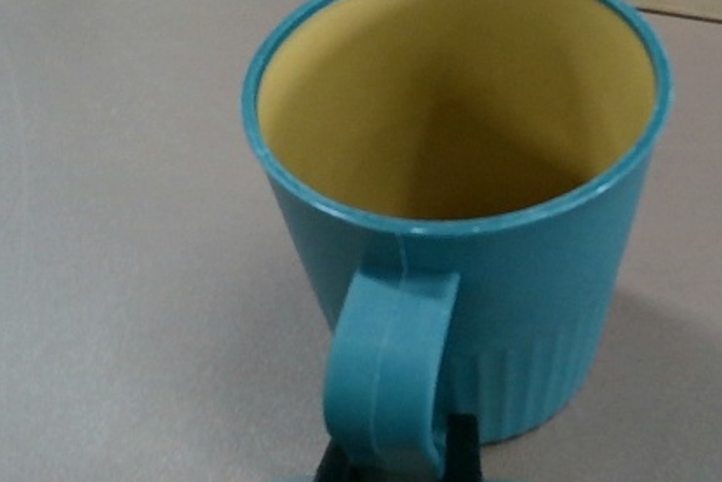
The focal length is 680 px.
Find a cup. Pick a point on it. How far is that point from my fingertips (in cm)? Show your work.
Where the fingertips would meet: pixel (406, 480), depth: about 16.4 cm
Cup: pixel (453, 113), depth: about 17.9 cm
Ahead = object depth - fingertip depth = 17.9 - 16.4 = 1.5 cm
Right of the fingertips: about 1.1 cm
Down from the fingertips: about -9.2 cm
Total distance = sqrt(ahead^2 + right^2 + down^2) = sqrt(1.5^2 + 1.1^2 + (-9.2)^2) = 9.4 cm
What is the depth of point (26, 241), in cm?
24.9
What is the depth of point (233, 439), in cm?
18.8
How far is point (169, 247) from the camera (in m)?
0.24
